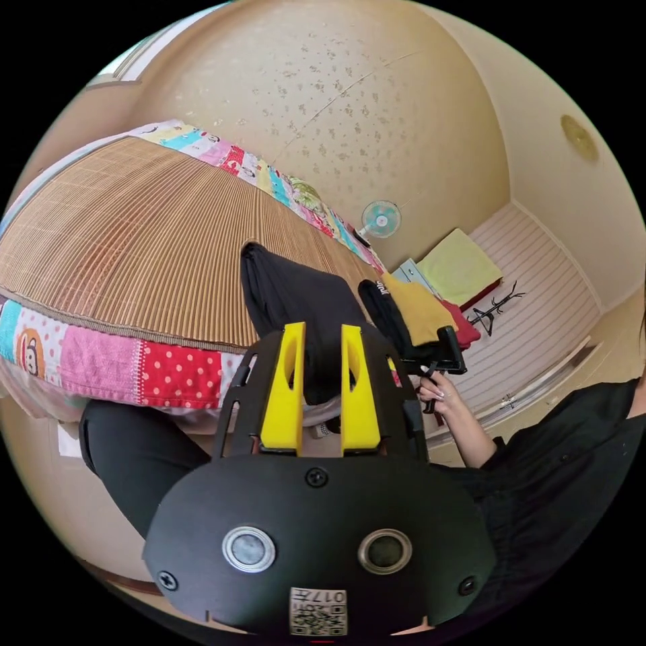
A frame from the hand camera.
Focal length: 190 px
Does the surface at <203, 257> appear deeper in the image than the surface at <309, 188>? Return a boolean. False
Identify the one closer to the camera: the surface at <174, 237> or the surface at <223, 228>. The surface at <174, 237>.
The surface at <356, 279> — depth? Approx. 99.0 cm.
Which is closer: the surface at <182, 197>, the surface at <299, 201>? The surface at <182, 197>.
Find the distance between the surface at <309, 188> and the surface at <203, 257>. Approx. 131.8 cm.
what is distance between the surface at <299, 201> and the surface at <174, 237> Approx. 108.7 cm.
